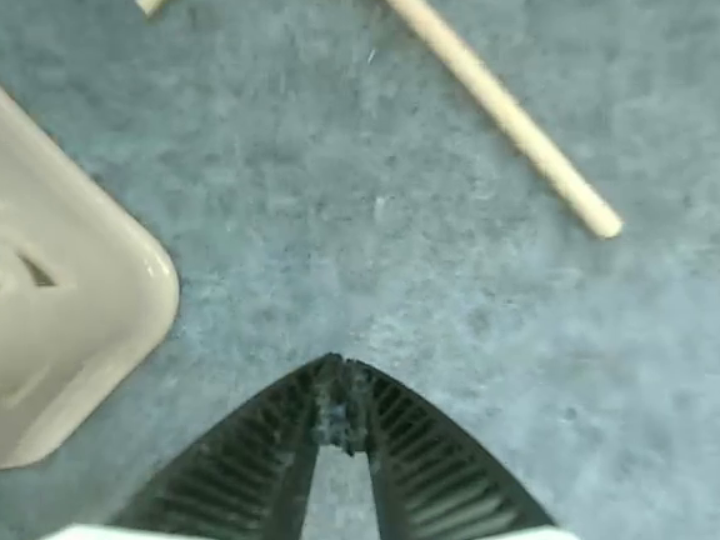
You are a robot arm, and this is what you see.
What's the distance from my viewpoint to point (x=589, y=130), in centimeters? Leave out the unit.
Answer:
13.8
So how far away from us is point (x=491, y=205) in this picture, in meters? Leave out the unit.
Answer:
0.140
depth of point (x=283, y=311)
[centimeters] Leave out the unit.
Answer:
14.4
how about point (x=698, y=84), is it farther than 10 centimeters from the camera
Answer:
Yes
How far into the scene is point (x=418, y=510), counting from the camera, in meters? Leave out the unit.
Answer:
0.085
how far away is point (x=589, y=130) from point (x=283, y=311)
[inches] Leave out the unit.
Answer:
3.5
